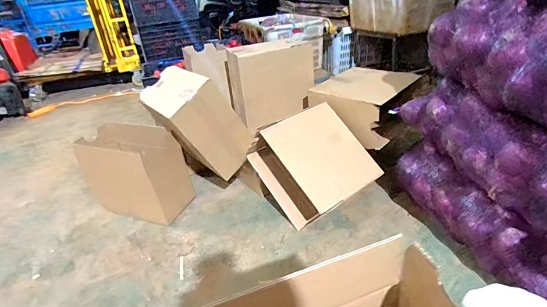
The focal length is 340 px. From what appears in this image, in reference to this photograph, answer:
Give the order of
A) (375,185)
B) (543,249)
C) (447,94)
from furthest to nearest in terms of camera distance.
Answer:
1. (375,185)
2. (447,94)
3. (543,249)

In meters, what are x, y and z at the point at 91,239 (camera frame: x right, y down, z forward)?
(-0.662, 0.313, 1.228)

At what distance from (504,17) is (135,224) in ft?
4.27

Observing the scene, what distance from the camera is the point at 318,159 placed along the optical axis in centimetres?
116.5

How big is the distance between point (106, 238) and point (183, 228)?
285mm

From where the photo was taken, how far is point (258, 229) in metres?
1.19

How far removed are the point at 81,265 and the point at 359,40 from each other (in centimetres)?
203.5

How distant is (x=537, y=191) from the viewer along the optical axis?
74.7cm

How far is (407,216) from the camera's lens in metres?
1.15

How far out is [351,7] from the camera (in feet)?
6.99

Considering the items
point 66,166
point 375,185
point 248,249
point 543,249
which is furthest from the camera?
point 66,166

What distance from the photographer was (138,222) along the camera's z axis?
1275 mm

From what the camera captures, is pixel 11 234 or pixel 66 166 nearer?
pixel 11 234

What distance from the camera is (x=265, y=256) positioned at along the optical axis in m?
1.08

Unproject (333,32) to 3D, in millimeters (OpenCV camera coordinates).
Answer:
(394, -802, 2238)

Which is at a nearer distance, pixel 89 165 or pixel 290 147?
pixel 290 147

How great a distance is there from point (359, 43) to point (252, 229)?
1648 mm

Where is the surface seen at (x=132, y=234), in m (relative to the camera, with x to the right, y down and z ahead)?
(-0.508, 0.291, 1.223)

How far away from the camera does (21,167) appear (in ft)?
5.62

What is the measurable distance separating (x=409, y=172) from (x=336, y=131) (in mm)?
279

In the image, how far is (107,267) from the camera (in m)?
1.09

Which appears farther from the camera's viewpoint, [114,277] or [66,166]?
[66,166]

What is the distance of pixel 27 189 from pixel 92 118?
2.735 ft
